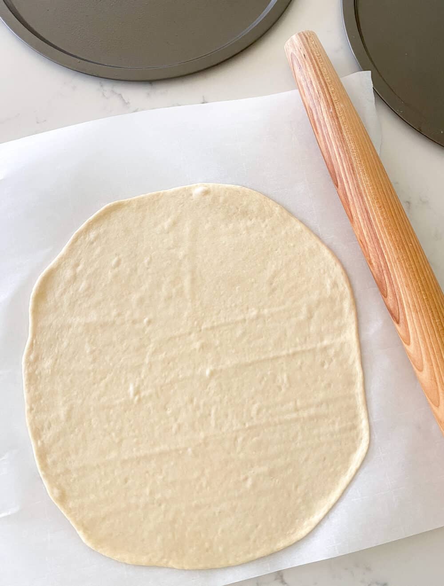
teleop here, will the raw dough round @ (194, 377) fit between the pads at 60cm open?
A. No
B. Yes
B
